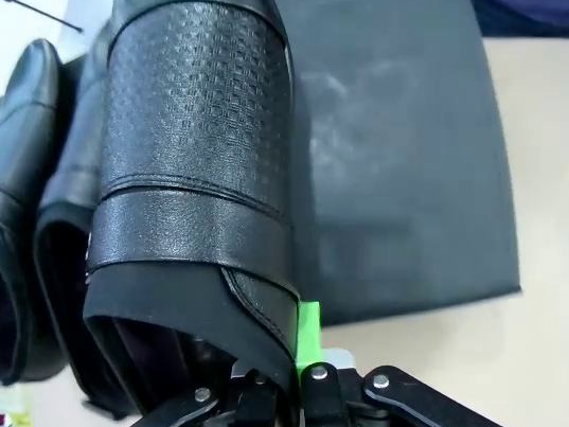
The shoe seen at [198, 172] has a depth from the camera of 10.7 centimeters.
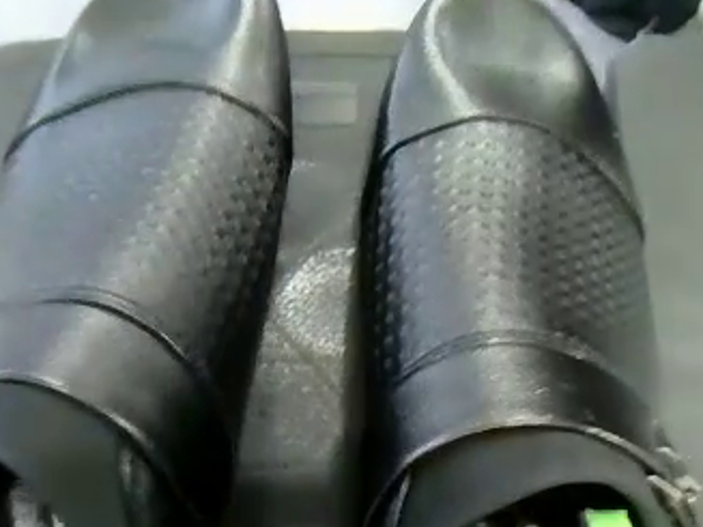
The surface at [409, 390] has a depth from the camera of 15.7 centimeters.
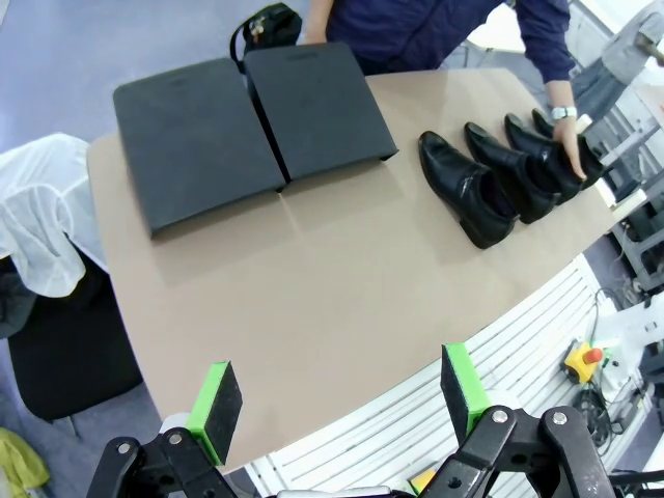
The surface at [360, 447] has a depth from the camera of 62.4 centimeters.
